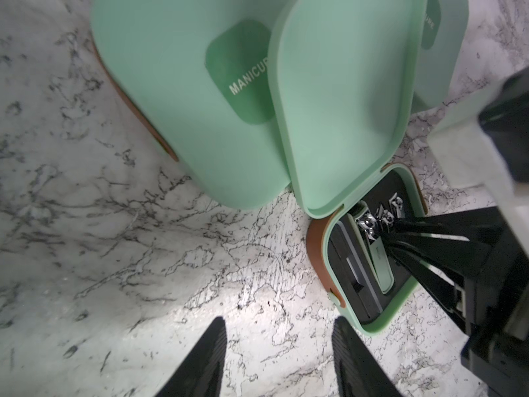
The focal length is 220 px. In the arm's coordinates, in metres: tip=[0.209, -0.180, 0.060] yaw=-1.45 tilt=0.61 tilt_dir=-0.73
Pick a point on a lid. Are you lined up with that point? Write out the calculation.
Lid: pixel (344, 47)
Where the gripper would land if lowered vertically: (236, 281)
Error right in the picture ≈ 0.033 m
Error up in the picture ≈ 0.114 m
Picture right, in the arm's axes = (cos(yaw), sin(yaw)) = (cos(-1.45), sin(-1.45)) = (0.121, -0.993)
Picture up, in the arm's axes = (-sin(yaw), cos(yaw)) = (0.993, 0.121)
Move = error right × picture right + error up × picture up = 0.033 × (0.121, -0.993) + 0.114 × (0.993, 0.121) = (0.117, -0.019) m
Goal = tip + move = (0.209, -0.180) + (0.117, -0.019) = (0.326, -0.199) m
Distance to move = √(0.117² + (-0.019)²) = 0.119 m
Lined up (within 0.02 m)? 0.119 ≥ 0.02, so no
